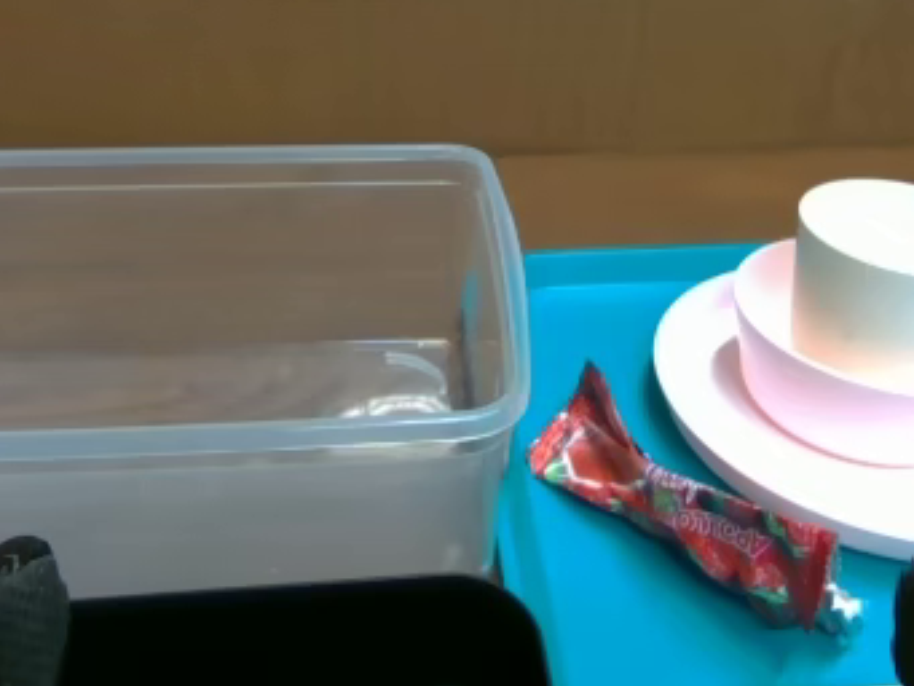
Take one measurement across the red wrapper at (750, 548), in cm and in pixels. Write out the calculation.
Actual span ≈ 13.1 cm
Opposite edges: (559, 416), (857, 621)
Apparent span = √((857 − 559)² + (621 − 416)²) = 362 px
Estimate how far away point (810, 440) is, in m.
0.336
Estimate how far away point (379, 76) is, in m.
0.586
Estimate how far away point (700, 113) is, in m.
0.619
